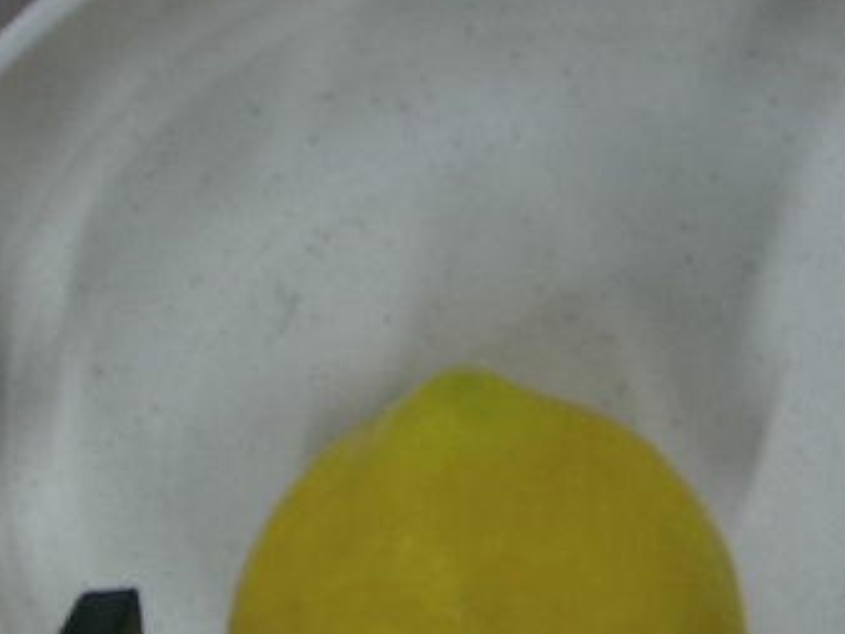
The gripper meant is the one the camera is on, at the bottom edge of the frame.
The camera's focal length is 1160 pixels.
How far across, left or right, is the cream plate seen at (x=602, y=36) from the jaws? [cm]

Probably 1.1 cm right.

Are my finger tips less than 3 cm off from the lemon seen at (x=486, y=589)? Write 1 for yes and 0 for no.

0

